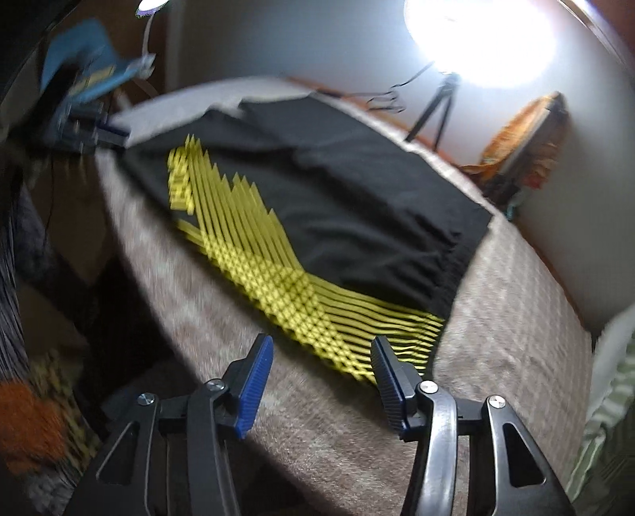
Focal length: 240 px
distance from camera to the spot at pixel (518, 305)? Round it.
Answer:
About 28 cm.
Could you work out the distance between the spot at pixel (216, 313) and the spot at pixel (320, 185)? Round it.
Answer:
About 19 cm.
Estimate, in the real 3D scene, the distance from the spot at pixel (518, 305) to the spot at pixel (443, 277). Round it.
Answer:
About 18 cm.
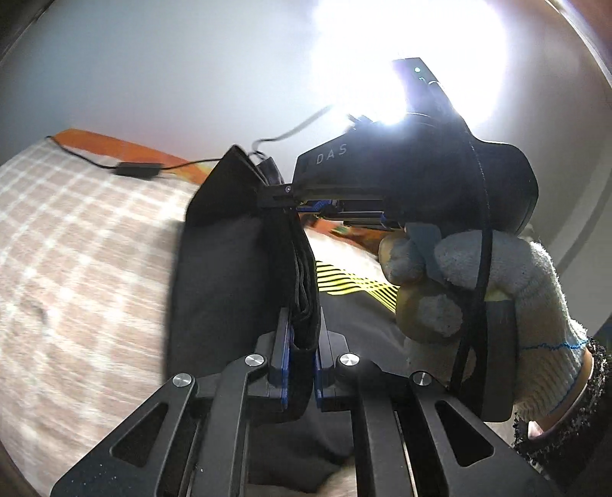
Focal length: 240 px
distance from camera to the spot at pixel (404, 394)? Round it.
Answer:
About 6 cm.
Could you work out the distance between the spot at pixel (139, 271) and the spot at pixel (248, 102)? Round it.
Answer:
About 26 cm.
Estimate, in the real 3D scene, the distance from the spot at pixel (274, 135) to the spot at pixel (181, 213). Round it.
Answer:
About 18 cm.
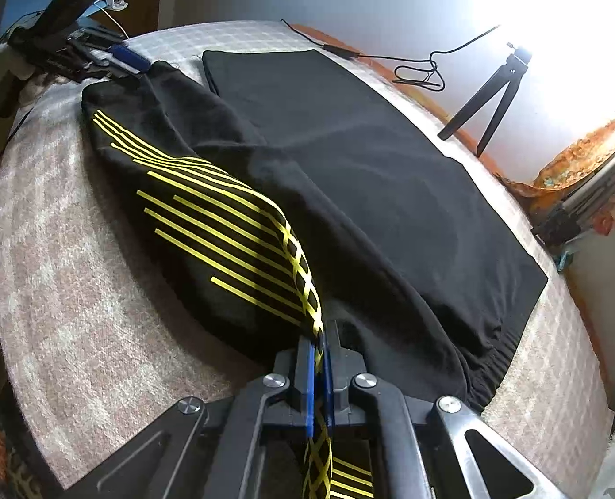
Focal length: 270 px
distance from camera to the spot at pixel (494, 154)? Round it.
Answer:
About 37 cm.
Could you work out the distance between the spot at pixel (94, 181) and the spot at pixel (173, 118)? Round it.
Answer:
About 9 cm.
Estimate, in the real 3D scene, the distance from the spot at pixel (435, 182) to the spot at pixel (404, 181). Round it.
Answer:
About 5 cm.
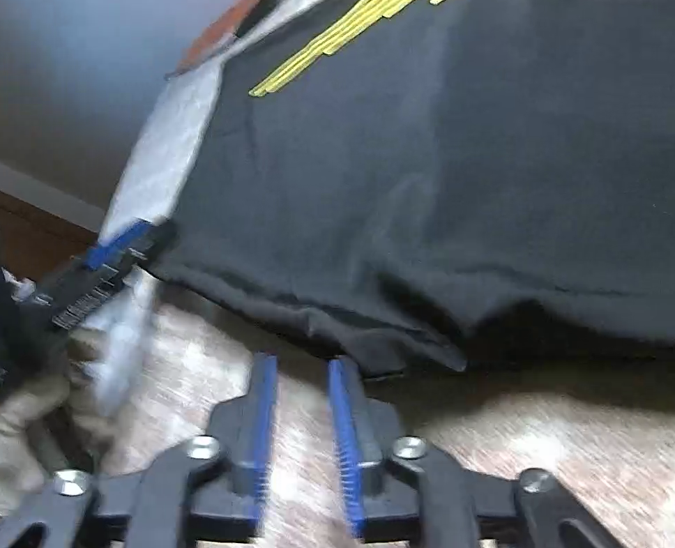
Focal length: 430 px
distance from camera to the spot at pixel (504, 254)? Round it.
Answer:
About 13 cm.
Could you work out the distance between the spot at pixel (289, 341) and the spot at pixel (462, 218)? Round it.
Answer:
About 10 cm.
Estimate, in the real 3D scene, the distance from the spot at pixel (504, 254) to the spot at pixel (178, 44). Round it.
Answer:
About 63 cm.
